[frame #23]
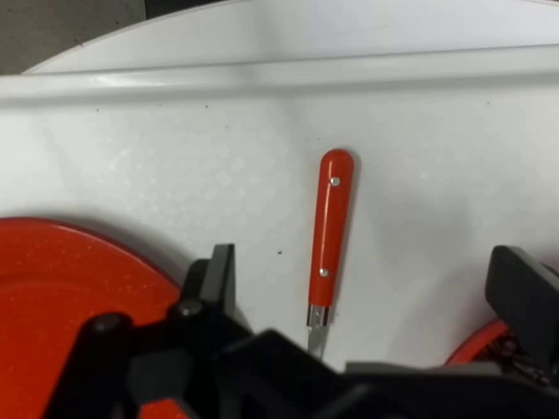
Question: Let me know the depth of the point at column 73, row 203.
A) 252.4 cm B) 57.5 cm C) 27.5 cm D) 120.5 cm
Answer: C

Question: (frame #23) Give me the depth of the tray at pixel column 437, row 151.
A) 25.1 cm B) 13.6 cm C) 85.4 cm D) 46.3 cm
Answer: A

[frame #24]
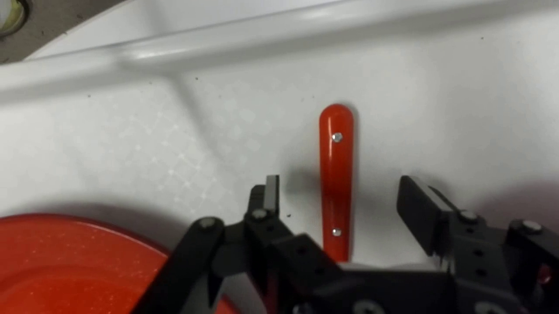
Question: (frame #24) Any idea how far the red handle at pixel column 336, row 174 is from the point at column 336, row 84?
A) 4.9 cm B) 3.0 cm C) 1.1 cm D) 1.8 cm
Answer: A

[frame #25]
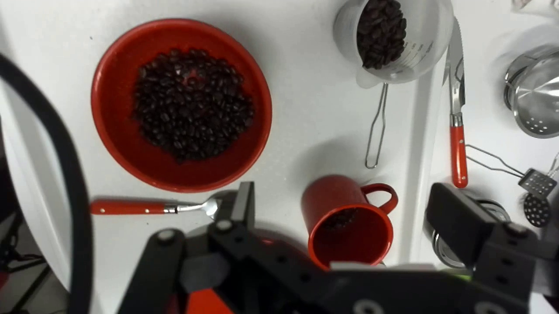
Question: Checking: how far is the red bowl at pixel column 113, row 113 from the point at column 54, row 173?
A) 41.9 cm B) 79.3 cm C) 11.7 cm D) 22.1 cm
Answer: C

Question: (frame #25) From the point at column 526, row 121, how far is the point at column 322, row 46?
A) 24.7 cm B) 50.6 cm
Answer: A

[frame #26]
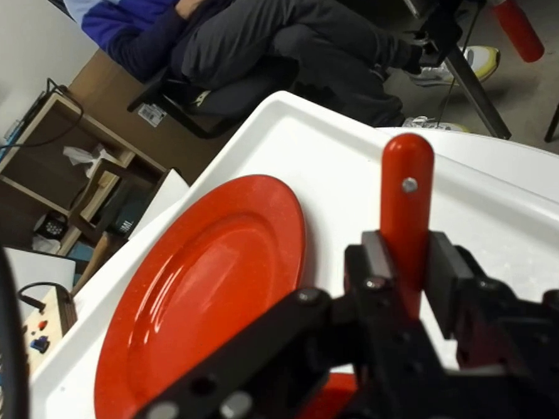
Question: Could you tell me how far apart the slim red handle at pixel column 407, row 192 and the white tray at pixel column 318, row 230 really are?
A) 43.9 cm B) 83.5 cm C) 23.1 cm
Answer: C

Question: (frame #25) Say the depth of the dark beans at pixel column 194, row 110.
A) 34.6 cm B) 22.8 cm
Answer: A

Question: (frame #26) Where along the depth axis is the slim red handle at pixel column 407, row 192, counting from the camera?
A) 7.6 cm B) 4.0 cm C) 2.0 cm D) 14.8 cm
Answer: D

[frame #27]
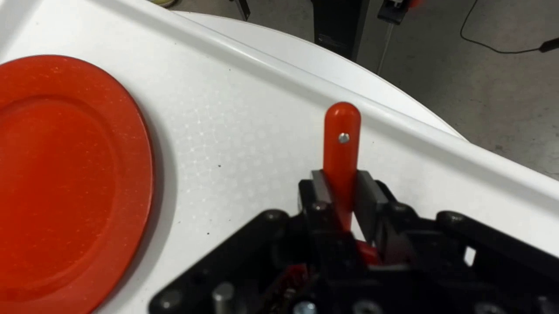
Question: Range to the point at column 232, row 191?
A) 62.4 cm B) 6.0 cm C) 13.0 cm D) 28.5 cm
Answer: D

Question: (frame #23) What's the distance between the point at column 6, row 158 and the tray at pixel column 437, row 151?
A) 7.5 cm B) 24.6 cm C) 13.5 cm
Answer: B

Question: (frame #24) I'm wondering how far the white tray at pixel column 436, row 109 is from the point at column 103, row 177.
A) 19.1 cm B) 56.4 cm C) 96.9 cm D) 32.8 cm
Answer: A

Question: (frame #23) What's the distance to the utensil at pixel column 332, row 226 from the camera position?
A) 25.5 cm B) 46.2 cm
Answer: A

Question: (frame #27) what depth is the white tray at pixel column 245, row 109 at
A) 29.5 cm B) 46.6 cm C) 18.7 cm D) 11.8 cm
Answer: A

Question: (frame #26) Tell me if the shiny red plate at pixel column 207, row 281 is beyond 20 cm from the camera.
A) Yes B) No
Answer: A

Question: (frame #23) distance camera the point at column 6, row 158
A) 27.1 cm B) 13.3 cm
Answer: A

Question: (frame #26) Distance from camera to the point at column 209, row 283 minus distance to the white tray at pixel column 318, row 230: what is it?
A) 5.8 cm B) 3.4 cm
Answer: A

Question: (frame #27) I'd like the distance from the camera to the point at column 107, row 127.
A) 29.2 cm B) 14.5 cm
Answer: A

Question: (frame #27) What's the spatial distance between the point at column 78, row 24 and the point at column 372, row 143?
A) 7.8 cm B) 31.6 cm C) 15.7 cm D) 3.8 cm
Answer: B

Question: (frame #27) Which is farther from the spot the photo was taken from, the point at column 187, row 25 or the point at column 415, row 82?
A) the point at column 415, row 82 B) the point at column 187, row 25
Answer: A

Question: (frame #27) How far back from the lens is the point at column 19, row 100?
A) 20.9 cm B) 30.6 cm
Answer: B

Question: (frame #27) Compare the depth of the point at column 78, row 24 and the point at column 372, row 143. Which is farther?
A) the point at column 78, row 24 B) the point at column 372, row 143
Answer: A

